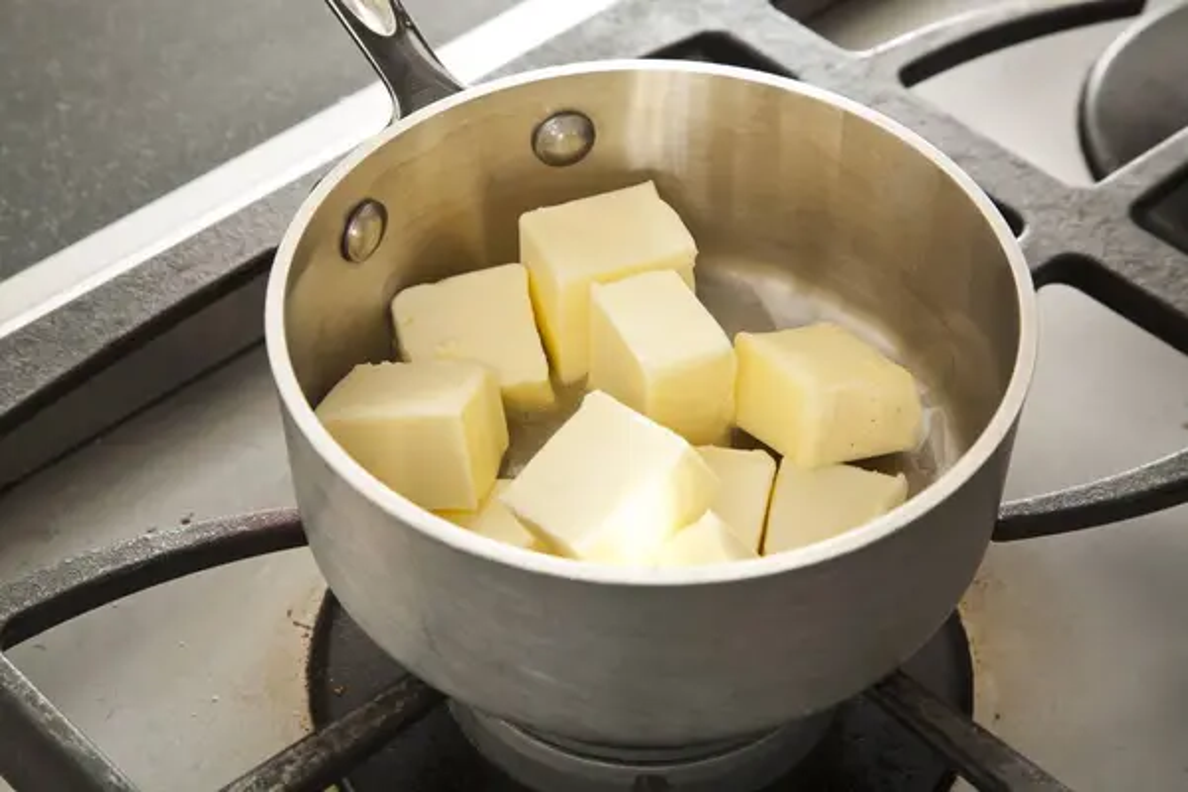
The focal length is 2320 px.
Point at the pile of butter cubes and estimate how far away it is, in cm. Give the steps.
Pixel: (626, 408)
Edges: (359, 367), (917, 444)
Apparent size = √((917 − 359)² + (444 − 367)²) = 563 px
True size ≈ 12.4 cm
Distance = focal length × true size ÷ apparent size = 2320 × 12.4 ÷ 563 = 51.1 cm
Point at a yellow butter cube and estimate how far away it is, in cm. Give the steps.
Pixel: (610, 486)
Edges: (503, 497), (711, 474)
Apparent size = √((711 − 503)² + (497 − 474)²) = 209 px
True size ≈ 4.2 cm
Distance = focal length × true size ÷ apparent size = 2320 × 4.2 ÷ 209 = 46.6 cm
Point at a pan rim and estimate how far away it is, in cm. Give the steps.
Pixel: (608, 571)
Edges: (270, 357), (1030, 363)
Apparent size = √((1030 − 270)² + (363 − 357)²) = 760 px
True size ≈ 13.7 cm
Distance = focal length × true size ÷ apparent size = 2320 × 13.7 ÷ 760 = 41.8 cm
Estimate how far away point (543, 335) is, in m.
0.551
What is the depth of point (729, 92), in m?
0.529
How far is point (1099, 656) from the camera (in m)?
0.509
